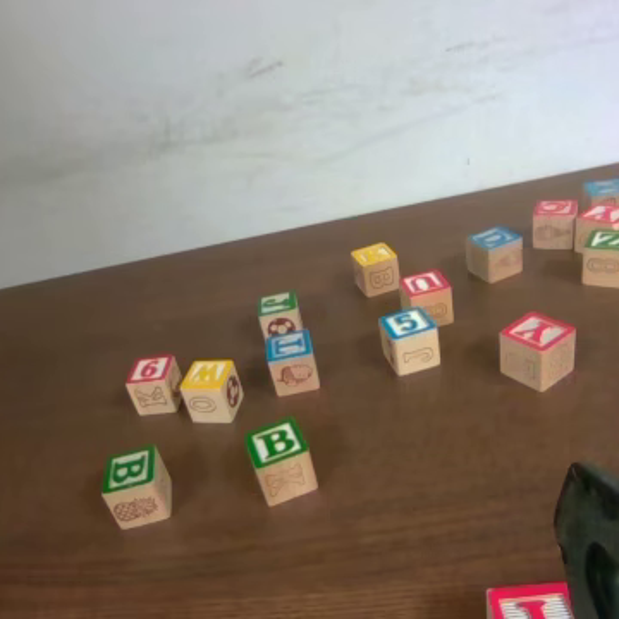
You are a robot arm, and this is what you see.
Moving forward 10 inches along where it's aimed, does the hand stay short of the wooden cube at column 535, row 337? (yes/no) No
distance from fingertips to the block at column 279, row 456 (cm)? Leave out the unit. 20.5
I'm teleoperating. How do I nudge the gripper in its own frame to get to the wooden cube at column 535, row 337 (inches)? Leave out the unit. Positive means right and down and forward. 6.6, 3.3, 8.4
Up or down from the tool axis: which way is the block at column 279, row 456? down
